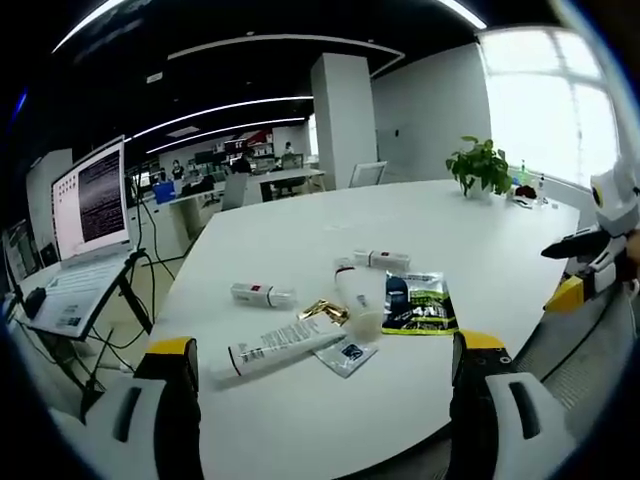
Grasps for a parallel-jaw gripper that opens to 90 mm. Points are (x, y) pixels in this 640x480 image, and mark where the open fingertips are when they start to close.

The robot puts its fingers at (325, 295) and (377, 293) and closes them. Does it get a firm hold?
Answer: Yes

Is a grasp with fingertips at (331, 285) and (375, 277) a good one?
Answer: No

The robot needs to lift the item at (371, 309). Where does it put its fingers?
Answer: [[328, 307], [378, 292]]

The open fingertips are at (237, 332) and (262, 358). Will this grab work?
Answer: No

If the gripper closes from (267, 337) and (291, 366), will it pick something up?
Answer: Yes

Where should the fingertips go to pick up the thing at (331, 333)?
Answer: [[273, 327], [299, 370]]

